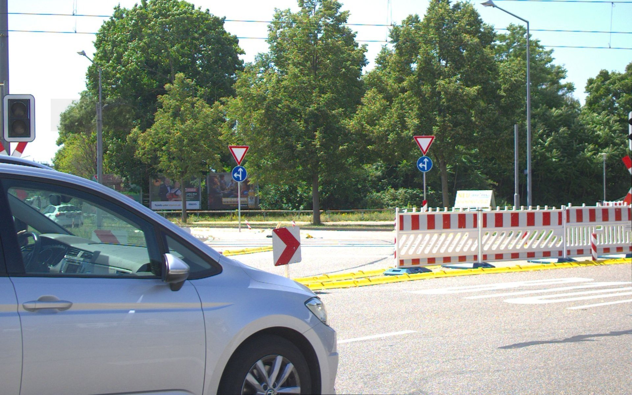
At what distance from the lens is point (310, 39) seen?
60.5 m

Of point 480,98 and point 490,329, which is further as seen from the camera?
point 480,98

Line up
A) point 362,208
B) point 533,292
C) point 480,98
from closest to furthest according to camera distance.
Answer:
point 533,292
point 480,98
point 362,208

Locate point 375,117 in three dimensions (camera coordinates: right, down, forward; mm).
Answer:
(3026, -3727, 55336)

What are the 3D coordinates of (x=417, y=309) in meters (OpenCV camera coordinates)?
(1.23, 1.38, 13.47)

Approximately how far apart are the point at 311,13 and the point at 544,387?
54.8 meters

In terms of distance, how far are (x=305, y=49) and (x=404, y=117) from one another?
34.5ft

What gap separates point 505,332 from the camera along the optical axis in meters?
11.5

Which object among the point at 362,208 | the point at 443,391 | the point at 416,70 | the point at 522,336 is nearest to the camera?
the point at 443,391

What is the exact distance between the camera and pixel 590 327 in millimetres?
11949

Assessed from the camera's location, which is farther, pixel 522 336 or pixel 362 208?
pixel 362 208

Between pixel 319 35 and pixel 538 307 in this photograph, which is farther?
pixel 319 35

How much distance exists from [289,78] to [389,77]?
220 inches

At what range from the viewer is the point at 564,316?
12.9m

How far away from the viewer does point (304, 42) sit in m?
64.3

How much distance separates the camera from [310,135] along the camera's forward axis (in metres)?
58.2

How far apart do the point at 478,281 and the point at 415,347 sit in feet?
23.8

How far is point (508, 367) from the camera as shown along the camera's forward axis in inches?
361

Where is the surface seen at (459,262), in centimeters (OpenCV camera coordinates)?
(250, 118, 1934)

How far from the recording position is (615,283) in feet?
56.5

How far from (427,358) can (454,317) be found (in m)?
2.96

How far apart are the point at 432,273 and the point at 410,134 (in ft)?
120

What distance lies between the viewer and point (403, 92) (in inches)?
2230
